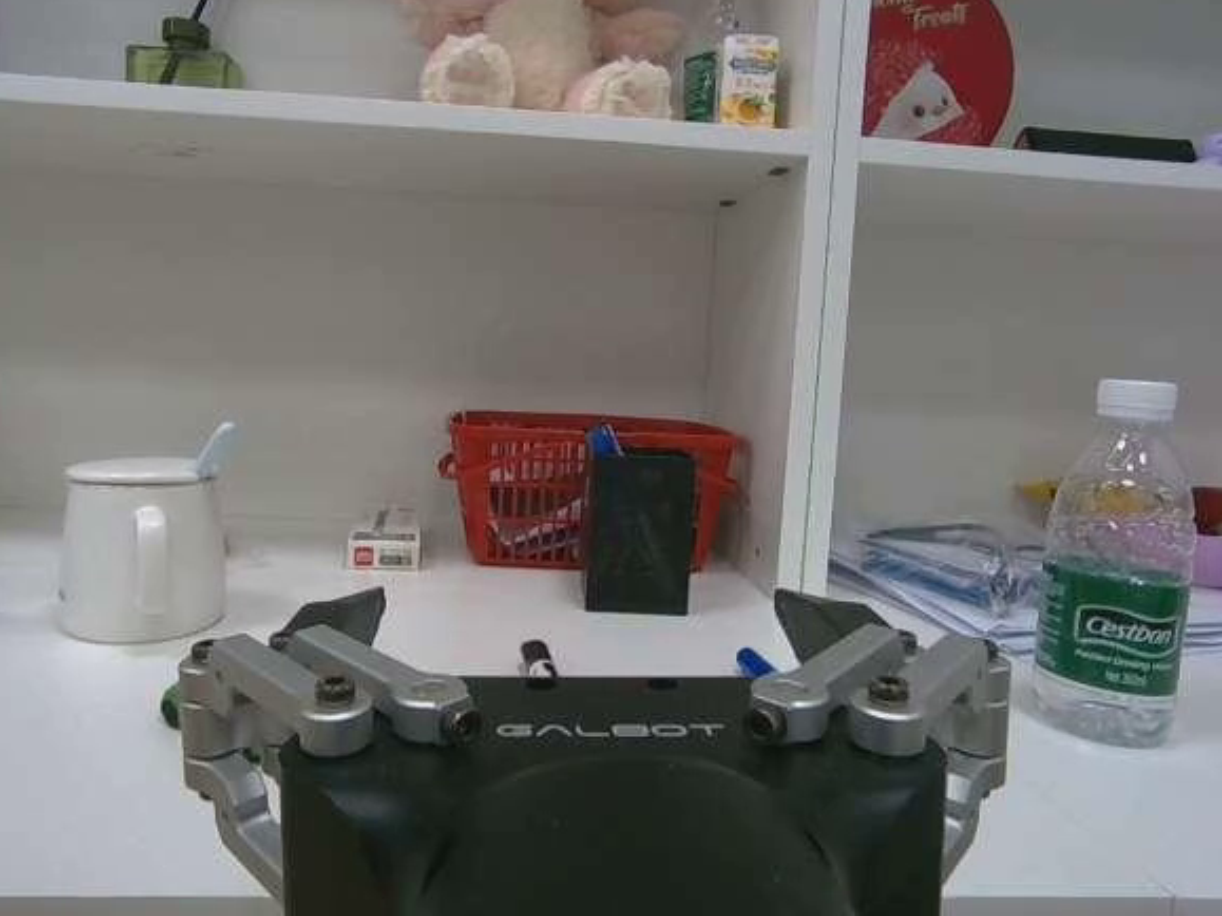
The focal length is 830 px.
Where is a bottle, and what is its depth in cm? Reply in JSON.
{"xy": [1115, 581], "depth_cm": 38.4}
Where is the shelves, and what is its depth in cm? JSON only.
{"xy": [583, 615], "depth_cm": 54.7}
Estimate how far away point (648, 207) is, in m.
0.796
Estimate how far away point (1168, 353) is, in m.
0.844
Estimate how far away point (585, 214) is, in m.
0.796
